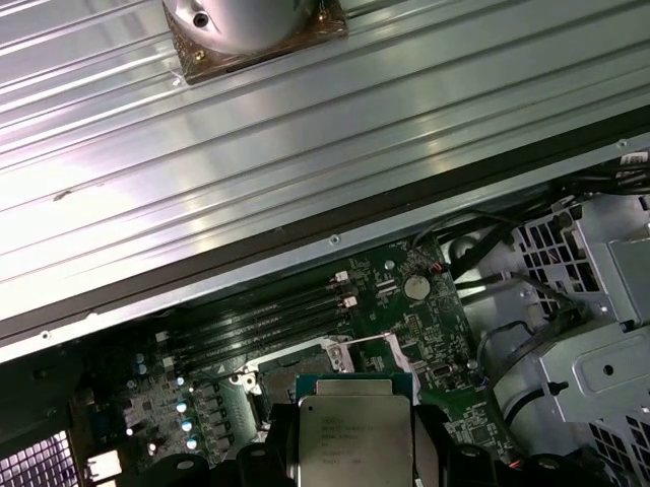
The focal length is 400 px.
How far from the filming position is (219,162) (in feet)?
1.221

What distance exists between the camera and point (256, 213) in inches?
14.47

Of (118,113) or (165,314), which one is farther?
(118,113)

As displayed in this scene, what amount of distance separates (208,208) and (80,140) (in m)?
0.143

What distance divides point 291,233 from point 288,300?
0.499 ft

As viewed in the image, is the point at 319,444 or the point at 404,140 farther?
the point at 404,140

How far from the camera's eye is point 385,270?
1.070 feet

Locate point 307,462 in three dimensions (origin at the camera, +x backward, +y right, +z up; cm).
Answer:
(-14.8, -0.6, -7.9)

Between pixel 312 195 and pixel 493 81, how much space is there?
198 mm

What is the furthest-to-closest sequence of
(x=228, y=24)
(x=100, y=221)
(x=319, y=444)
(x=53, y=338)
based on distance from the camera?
(x=100, y=221) > (x=228, y=24) > (x=53, y=338) > (x=319, y=444)

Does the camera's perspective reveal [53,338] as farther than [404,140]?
No

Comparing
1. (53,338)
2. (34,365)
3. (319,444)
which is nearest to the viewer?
(319,444)

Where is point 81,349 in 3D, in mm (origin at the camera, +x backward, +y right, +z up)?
(-285, -173, -72)

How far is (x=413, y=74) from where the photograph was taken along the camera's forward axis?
1.219 ft

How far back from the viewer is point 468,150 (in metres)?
0.365

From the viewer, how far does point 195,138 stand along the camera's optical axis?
375 millimetres

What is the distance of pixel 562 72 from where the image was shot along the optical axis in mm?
369

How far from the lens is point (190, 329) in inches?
12.74

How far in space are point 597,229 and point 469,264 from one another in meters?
0.104

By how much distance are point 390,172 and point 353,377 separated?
0.247 m

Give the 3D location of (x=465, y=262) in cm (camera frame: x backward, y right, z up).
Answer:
(-33.4, 11.8, -1.1)

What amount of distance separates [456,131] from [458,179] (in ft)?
0.691

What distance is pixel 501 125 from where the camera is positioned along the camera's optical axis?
366 mm
